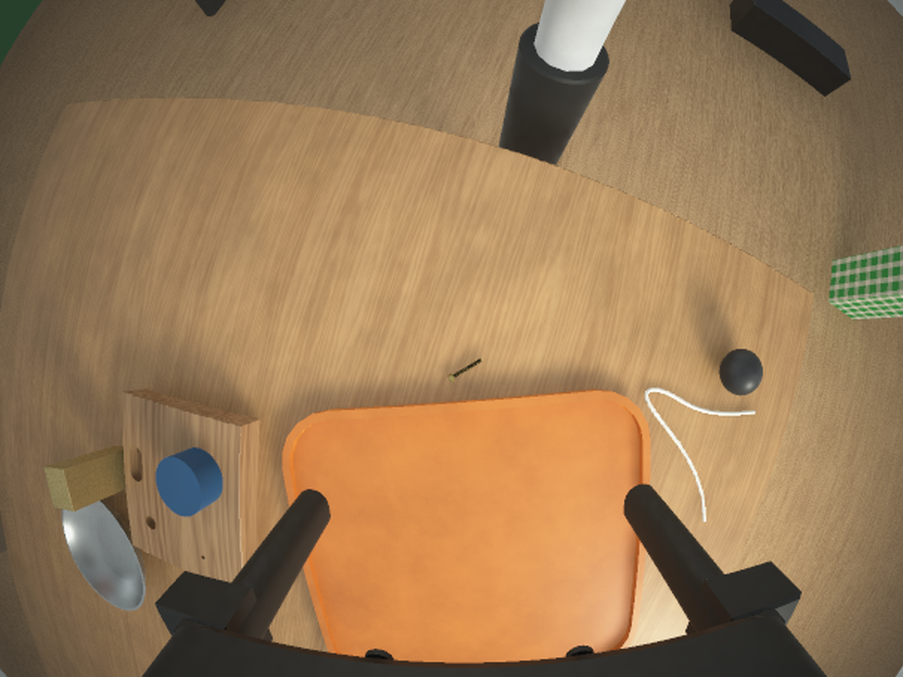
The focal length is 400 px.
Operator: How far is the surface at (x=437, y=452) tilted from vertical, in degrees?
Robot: 90 deg.
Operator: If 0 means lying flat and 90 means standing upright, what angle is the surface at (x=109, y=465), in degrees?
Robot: 90 deg.
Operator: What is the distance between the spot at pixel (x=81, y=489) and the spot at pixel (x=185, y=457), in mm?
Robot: 135 mm.
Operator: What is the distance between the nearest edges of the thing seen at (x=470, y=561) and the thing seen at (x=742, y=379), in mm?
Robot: 83 mm.
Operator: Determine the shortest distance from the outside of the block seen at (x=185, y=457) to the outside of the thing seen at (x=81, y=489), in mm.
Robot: 6 mm.
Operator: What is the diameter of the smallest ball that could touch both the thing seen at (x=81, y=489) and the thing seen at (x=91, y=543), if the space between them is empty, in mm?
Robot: 17 mm.
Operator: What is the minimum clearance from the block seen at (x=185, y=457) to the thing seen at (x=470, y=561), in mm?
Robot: 29 mm.
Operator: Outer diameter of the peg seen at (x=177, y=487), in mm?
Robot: 51 mm.
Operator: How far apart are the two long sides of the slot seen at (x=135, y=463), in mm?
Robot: 18 mm.
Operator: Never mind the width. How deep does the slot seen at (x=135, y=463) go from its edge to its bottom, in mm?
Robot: 12 mm.
